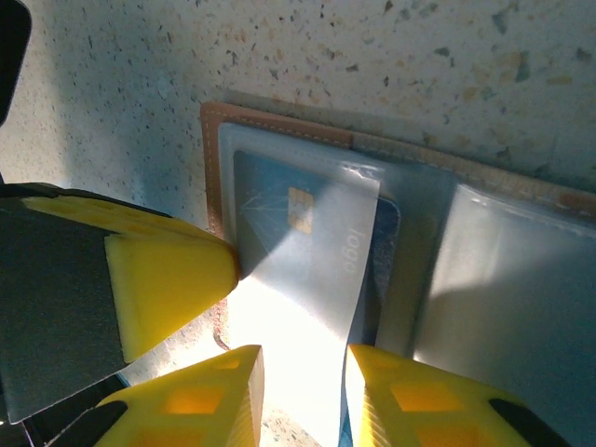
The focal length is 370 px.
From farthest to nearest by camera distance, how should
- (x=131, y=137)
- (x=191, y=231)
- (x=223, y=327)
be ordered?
(x=131, y=137), (x=223, y=327), (x=191, y=231)

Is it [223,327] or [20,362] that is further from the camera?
[223,327]

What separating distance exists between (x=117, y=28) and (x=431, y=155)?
0.143 m

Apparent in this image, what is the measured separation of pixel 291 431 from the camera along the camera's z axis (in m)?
0.158

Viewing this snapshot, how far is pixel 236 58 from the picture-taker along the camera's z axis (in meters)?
0.107

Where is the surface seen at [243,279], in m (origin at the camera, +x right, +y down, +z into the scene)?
(-0.019, 0.017, 0.121)

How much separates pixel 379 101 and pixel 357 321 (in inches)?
2.03

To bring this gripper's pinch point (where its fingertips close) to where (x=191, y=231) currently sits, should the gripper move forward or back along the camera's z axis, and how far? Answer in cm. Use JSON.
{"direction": "forward", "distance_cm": 3.0}

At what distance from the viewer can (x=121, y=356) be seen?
0.095 metres

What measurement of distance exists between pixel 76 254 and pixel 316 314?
6.3 centimetres

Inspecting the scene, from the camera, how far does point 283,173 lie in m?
0.091

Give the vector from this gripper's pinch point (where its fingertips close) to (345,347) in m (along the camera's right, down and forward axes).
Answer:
(0.011, -0.003, 0.002)

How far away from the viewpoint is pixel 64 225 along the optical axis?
0.090 metres

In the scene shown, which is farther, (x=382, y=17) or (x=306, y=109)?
(x=306, y=109)

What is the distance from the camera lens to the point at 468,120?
6.9cm

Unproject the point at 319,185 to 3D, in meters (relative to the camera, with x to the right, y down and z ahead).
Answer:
(0.005, -0.010, 0.084)

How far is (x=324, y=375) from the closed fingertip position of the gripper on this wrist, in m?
0.016

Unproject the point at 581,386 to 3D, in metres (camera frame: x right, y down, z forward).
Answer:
(0.050, 0.028, 0.064)

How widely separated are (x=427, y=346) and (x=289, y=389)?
59 millimetres

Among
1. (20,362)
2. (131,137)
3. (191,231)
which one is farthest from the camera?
(131,137)

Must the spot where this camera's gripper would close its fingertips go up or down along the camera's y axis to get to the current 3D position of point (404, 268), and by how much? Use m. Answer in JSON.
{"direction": "up", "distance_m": 0.026}

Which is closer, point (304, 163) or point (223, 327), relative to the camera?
point (304, 163)

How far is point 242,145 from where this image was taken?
0.100 meters

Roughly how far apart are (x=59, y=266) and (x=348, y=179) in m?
0.074

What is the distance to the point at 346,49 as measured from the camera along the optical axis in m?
0.082

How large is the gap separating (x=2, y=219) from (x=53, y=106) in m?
0.195

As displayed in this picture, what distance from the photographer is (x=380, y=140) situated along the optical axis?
0.082 m
